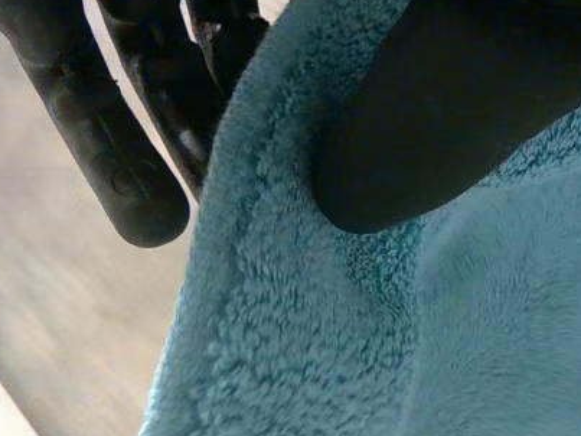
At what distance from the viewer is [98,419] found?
0.69m

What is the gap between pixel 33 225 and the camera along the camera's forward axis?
771mm

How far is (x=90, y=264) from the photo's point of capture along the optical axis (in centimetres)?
72.5

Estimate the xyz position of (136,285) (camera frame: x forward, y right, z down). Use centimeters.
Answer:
(69.3, -18.8, 8.2)

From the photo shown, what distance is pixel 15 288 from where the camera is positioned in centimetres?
76.7

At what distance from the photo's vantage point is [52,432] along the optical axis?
0.71 metres

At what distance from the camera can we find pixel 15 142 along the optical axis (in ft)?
2.65

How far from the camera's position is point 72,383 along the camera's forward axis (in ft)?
2.33

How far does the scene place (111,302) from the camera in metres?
0.70

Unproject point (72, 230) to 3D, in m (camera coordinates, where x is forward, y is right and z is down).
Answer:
(0.744, -0.284, 0.016)

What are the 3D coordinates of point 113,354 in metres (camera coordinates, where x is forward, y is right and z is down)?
(0.694, -0.218, 0.168)

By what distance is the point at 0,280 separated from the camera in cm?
77.8
